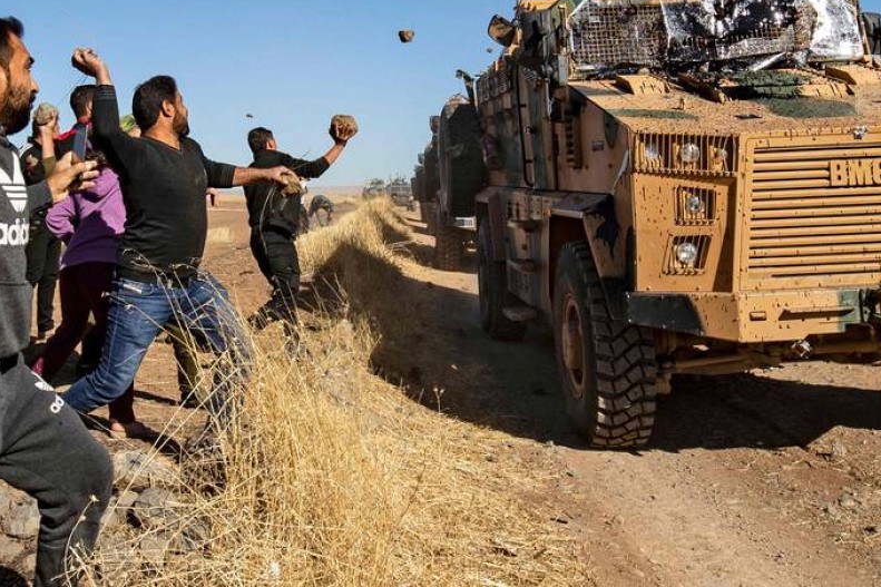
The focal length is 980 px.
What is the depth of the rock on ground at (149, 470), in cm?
395.7
